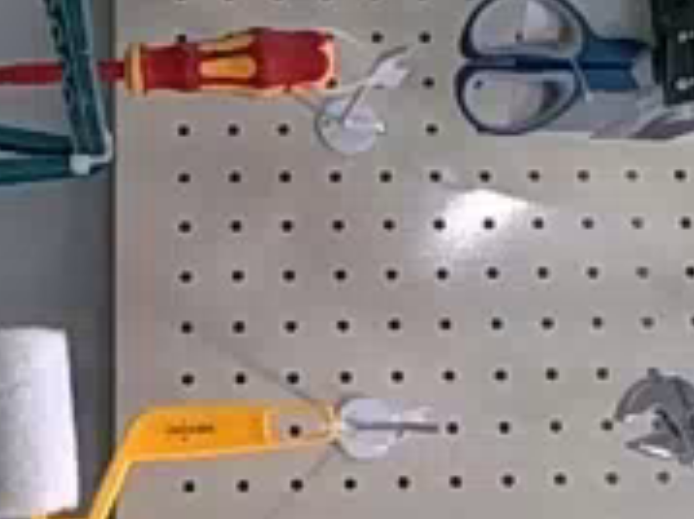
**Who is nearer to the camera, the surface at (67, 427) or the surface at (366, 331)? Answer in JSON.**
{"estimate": "surface at (67, 427)"}

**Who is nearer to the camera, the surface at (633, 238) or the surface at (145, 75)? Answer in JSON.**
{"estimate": "surface at (145, 75)"}

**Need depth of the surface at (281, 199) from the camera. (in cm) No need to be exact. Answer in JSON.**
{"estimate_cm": 49}

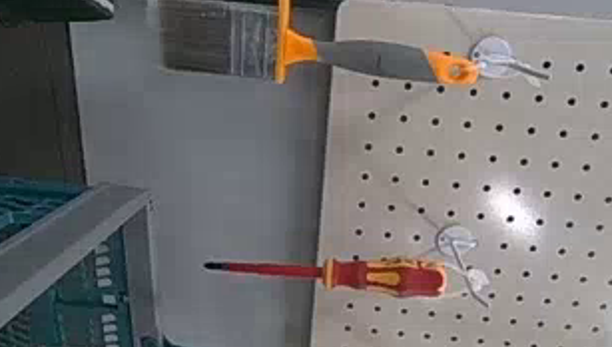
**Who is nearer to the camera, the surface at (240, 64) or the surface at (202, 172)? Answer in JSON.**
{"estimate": "surface at (240, 64)"}

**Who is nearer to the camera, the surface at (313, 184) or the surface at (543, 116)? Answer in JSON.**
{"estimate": "surface at (543, 116)"}

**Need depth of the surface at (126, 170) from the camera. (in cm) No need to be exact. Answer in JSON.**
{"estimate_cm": 47}

